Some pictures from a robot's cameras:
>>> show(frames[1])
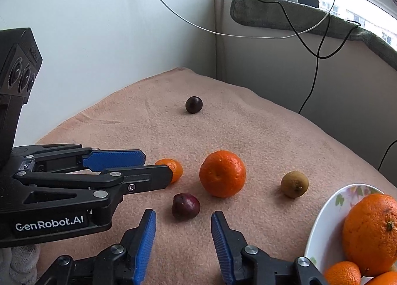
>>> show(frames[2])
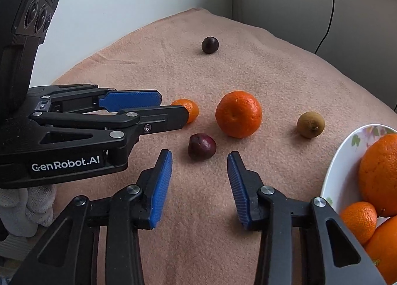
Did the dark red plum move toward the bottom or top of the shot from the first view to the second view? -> top
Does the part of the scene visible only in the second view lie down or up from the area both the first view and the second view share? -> down
